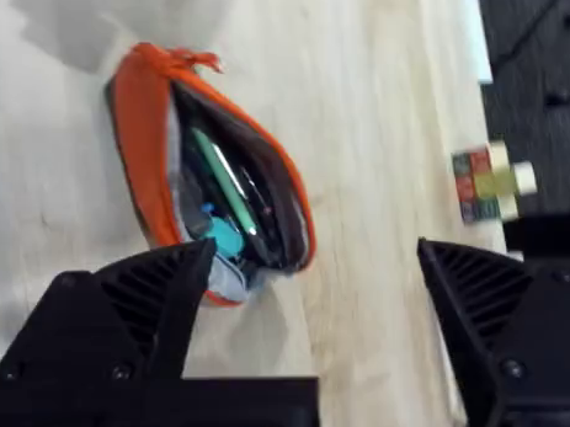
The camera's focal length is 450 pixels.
How far does the camera sit from the spot at pixel (x=415, y=22), in cm? Approximately 55.3 cm.
Quick check: how far is the spot at pixel (x=340, y=87) from the spot at pixel (x=201, y=176), in cm? Just about 20.5 cm.
Which is closer: the spot at pixel (x=292, y=271), the spot at pixel (x=447, y=84)? The spot at pixel (x=292, y=271) is the nearer one.
How far is the spot at pixel (x=447, y=84) to the spot at pixel (x=415, y=22), in cm? Straight line: 8.8 cm.
So how far is the spot at pixel (x=419, y=28) from the spot at pixel (x=292, y=271), in cm? My estimate is 36.3 cm.
For this image, is the camera closer to the spot at pixel (x=217, y=106) or not, when compared with the spot at pixel (x=340, y=87)? Yep
